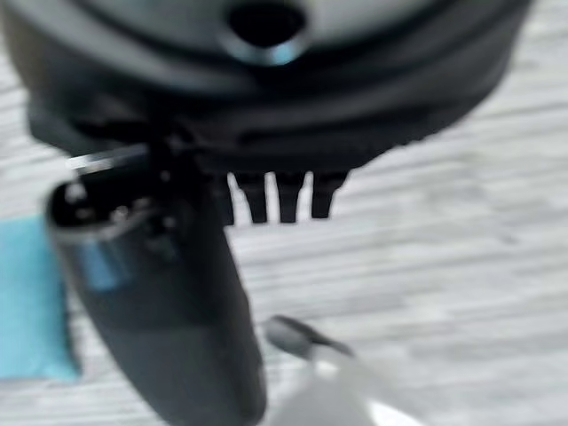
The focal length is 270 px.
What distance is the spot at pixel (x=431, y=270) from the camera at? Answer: 58.5 centimetres
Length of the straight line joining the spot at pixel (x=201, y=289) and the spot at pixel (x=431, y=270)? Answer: 62.8 centimetres
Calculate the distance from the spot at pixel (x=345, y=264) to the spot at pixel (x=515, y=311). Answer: 35.5 centimetres
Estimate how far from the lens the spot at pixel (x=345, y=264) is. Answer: 60.8 centimetres
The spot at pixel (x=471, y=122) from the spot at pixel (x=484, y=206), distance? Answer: 20.5 centimetres
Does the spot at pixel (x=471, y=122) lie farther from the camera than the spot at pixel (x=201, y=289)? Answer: Yes
